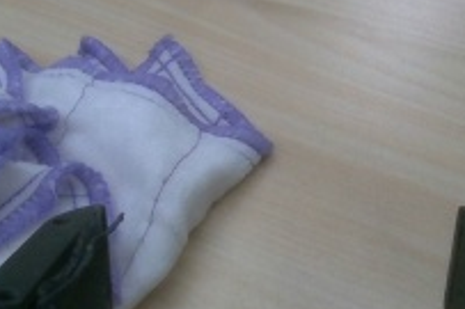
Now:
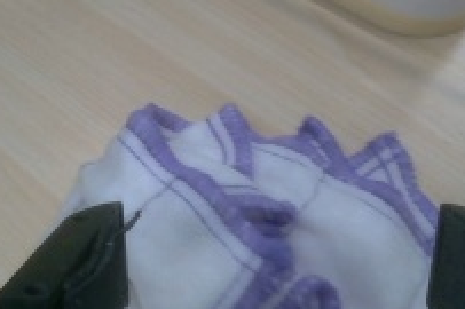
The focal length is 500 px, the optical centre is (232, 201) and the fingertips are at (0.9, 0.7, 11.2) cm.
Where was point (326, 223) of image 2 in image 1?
[90, 117]
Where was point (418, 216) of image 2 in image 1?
[200, 103]
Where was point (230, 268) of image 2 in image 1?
out of view
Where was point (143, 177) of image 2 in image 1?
out of view
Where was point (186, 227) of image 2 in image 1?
out of view
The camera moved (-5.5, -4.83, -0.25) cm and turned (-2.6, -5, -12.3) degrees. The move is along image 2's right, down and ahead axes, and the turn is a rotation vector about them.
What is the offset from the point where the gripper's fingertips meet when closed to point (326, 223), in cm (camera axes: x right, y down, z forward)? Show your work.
In image 1: (90, 117)
Lens distortion: small
Corrected for the turn = (90, 117) rotated by (2.6, 5, 12.3) degrees = (158, 72)
Parallax in x = 158 - 326 = -168 px
Pixels from centre = 158 - 232 = -74 px
Depth = (focal length * move right - pixels from centre * move ahead) / parallax = (500 * (-5.5) - (-74) * (-0.25)) / (-168) = (-2750 - 18.5) / (-168) = -2768.5 / (-168) = 16.5 cm
Right of the camera = (x - centre x) * depth / focal length = (326 - 232) * 16.5 / 500 = 3.1 cm
Down from the camera = (y - centre y) * depth / focal length = (223 - 201) * 16.5 / 500 = 0.7 cm
From the fingertips = (right, down, depth) - fingertips = (3.1, 0.7, 16.5) - (0.9, 0.7, 11.2) = (2.2, 0.0, 5.3) cm
Is that point where the fingertips would close? no
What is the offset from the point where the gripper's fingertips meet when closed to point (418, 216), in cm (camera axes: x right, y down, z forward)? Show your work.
In image 1: (200, 103)
Lens distortion: small
Corrected for the turn = (200, 103) rotated by (2.6, 5, 12.3) degrees = (268, 79)
Parallax in x = 268 - 418 = -150 px
Pixels from centre = 268 - 232 = 36 px
Depth = (focal length * move right - pixels from centre * move ahead) / parallax = (500 * (-5.5) - 36 * (-0.25)) / (-150) = (-2750 - (-9)) / (-150) = -2741 / (-150) = 18.3 cm
Right of the camera = (x - centre x) * depth / focal length = (418 - 232) * 18.3 / 500 = 6.8 cm
Down from the camera = (y - centre y) * depth / focal length = (216 - 201) * 18.3 / 500 = 0.5 cm
From the fingertips = (right, down, depth) - fingertips = (6.8, 0.5, 18.3) - (0.9, 0.7, 11.2) = (5.9, -0.2, 7.1) cm
Is that point where the fingertips would close? no
